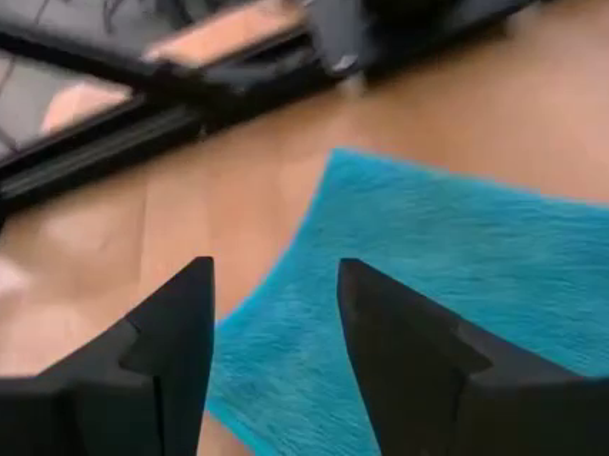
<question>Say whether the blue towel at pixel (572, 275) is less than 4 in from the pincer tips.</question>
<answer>no</answer>
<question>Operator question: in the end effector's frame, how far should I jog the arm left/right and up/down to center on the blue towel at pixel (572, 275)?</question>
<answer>right 4.6 in / down 1.4 in</answer>
